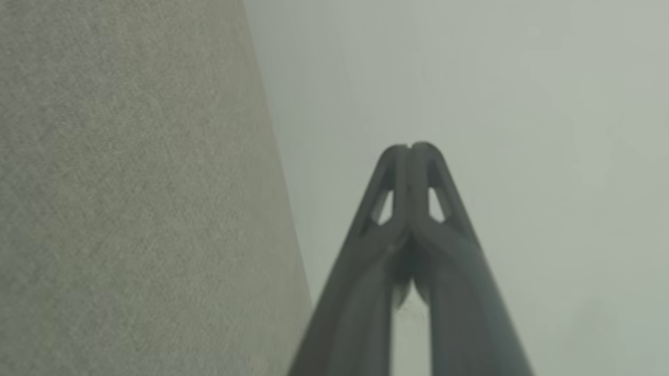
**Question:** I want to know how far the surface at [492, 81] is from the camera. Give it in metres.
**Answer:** 0.590

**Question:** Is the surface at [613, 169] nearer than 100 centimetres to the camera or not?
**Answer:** yes

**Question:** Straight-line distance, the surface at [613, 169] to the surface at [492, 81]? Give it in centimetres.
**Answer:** 24.2

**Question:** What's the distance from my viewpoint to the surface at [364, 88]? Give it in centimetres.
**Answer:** 62.6

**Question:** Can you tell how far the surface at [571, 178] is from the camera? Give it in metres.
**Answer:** 0.674

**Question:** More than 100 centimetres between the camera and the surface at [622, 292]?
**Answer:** no

